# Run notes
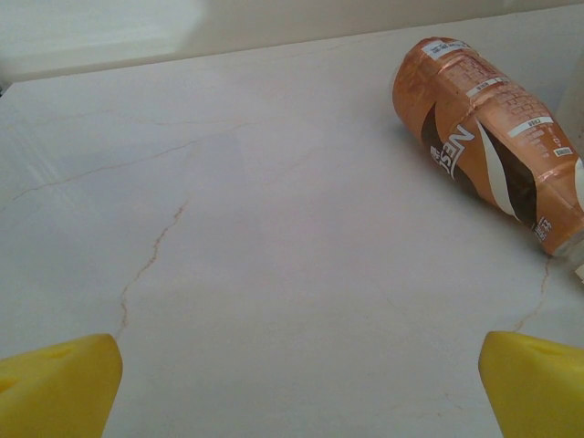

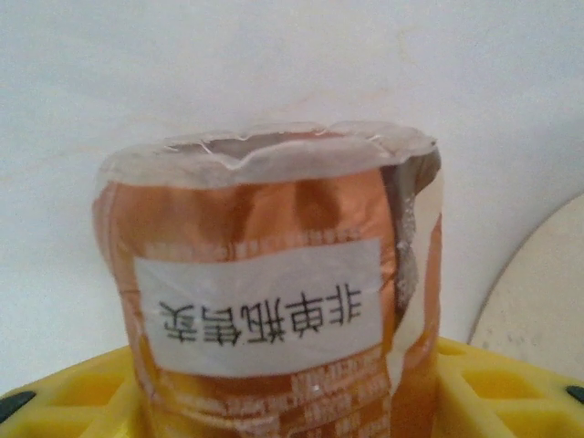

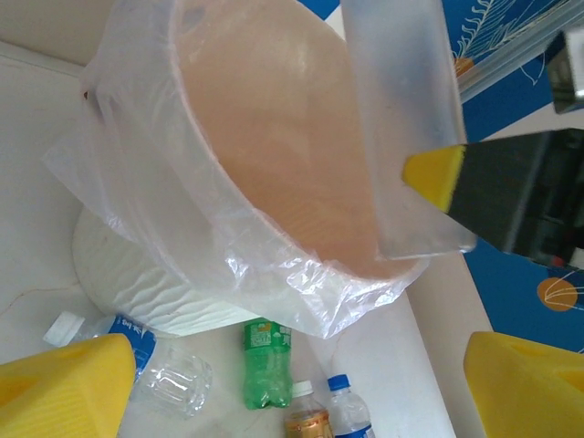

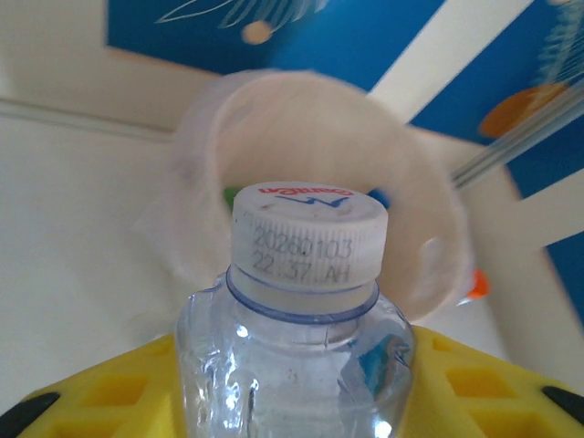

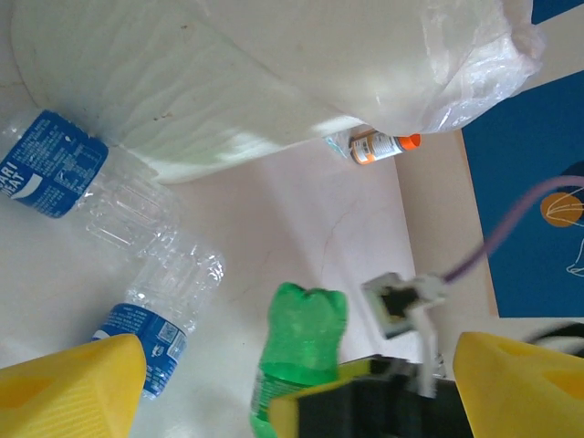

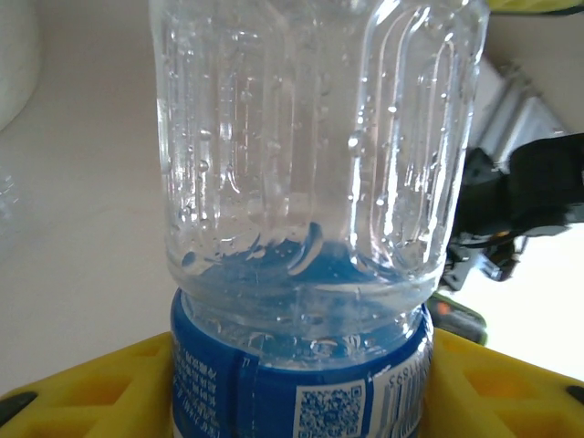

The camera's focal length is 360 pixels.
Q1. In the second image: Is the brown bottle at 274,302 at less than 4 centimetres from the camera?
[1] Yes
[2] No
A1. [2]

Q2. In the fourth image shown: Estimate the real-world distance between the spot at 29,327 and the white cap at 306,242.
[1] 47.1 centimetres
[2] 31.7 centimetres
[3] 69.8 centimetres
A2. [1]

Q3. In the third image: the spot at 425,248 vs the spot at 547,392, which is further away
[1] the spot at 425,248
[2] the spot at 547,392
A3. [1]

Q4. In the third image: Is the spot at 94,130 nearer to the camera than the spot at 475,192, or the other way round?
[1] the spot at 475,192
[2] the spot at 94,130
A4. [1]

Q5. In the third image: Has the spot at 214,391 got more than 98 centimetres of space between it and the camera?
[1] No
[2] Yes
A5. [1]

